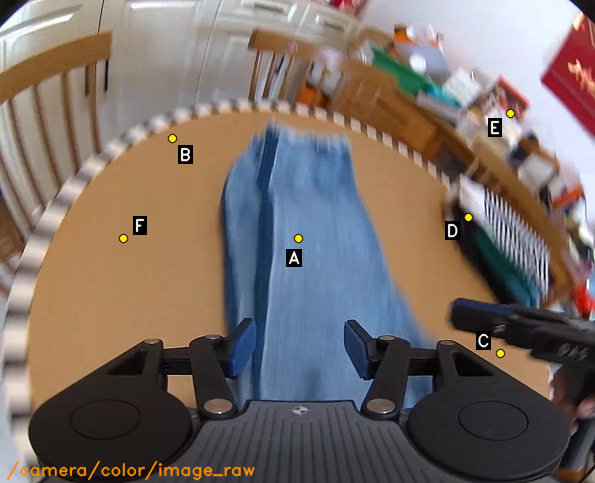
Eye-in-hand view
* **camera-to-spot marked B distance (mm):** 339
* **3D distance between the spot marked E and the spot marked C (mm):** 931
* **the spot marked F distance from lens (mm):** 236
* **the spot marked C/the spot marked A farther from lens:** spot marked C
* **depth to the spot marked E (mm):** 713
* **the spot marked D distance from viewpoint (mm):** 423
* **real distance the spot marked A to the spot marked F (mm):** 179
